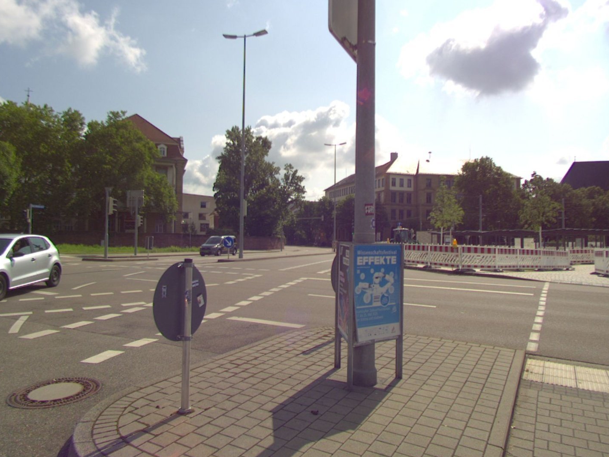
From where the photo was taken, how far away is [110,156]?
5718 cm

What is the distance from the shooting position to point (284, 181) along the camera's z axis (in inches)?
3106

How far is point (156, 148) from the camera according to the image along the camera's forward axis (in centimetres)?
7530

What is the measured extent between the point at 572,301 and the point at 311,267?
1189cm

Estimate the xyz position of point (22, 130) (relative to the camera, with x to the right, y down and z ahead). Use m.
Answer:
(-40.09, -13.52, 59.57)

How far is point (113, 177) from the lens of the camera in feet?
180

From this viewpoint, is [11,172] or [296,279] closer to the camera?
[296,279]

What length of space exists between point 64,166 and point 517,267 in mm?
56172

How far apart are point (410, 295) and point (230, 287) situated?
475 cm

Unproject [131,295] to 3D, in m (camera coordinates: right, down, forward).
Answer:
(-4.18, 1.56, 10.28)

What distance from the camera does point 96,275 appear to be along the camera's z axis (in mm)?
14948

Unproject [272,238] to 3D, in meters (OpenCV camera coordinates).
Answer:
(-5.97, 1.84, 78.00)

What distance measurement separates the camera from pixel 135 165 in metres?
60.7

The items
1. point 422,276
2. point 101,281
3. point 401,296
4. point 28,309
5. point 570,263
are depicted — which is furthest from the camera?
point 570,263

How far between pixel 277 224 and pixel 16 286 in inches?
2703

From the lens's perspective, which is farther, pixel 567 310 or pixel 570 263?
pixel 570 263

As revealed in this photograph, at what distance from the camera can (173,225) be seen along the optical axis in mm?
75257

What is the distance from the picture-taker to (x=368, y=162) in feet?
12.8

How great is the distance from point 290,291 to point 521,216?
20581 millimetres

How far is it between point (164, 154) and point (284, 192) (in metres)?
22.4

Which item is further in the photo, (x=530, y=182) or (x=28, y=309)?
(x=530, y=182)

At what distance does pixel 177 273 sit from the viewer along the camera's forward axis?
15.9m

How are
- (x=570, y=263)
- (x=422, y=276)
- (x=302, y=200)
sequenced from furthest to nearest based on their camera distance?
(x=302, y=200)
(x=570, y=263)
(x=422, y=276)
